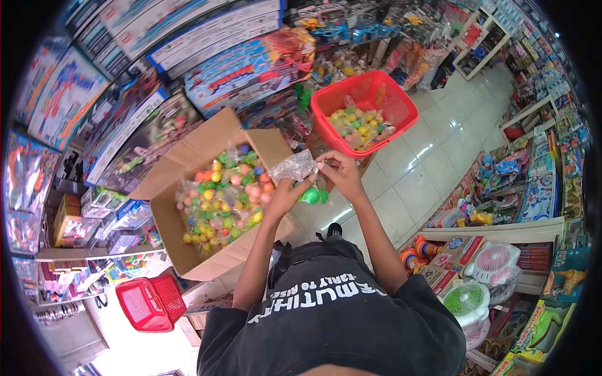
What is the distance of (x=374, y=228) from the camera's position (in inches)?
15.61

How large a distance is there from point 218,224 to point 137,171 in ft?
1.229

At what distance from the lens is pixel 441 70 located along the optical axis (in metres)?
1.258

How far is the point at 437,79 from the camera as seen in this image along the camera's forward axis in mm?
1347

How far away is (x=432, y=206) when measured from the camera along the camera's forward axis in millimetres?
1459

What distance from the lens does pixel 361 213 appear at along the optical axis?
0.407 meters

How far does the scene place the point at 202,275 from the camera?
1.815ft

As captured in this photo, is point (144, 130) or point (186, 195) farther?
point (186, 195)

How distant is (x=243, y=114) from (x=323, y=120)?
0.358 metres

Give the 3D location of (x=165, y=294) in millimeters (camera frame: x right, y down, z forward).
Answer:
(-649, 505, 646)

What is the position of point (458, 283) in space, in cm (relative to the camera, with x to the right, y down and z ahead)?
(70.1, 42.3, 56.9)

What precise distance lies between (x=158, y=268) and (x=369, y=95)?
209.8 cm

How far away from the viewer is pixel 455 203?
137.4cm

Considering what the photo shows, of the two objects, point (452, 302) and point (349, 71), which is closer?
point (452, 302)

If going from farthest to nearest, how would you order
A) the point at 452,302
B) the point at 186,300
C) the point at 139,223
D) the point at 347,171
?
the point at 186,300 → the point at 139,223 → the point at 452,302 → the point at 347,171

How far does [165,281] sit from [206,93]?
2.916ft

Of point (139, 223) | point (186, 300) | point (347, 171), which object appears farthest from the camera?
point (186, 300)

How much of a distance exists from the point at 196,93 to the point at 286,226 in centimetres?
50.6

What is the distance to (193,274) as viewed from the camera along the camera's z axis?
1.757ft

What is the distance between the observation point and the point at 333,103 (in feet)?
2.875

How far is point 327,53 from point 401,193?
4.021 feet

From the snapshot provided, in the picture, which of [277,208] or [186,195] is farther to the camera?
[186,195]

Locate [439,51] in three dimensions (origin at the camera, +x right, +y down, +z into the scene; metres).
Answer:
(1.090, -1.090, 0.936)
